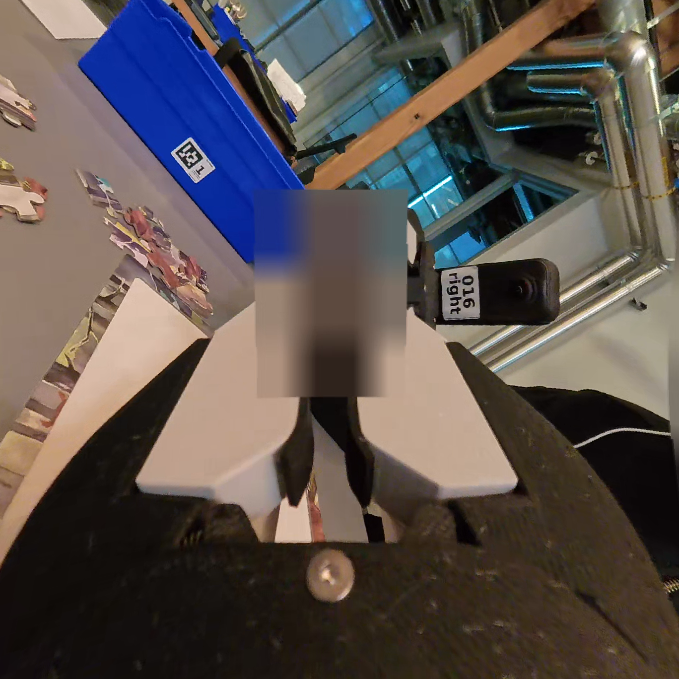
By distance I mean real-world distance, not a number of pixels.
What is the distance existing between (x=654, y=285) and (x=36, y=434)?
3.730 m

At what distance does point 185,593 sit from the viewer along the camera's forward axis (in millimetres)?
52

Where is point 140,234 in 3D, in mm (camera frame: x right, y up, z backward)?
(-155, 85, -305)

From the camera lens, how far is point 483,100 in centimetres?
379.0

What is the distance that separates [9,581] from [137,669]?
0.025 meters

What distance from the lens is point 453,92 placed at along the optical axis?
8.486 ft

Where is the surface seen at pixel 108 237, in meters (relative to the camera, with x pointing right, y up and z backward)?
(-0.159, 0.073, -0.268)

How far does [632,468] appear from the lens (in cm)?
35.3

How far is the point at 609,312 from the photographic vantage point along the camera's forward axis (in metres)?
3.091

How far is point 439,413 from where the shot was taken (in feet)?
0.260

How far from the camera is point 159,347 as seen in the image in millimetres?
254

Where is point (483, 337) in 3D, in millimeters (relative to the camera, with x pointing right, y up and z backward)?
(1247, 53, -3481)

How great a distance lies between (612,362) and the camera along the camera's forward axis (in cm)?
288.6

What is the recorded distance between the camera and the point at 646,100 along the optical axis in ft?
7.116

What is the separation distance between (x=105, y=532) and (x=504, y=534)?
0.190 feet
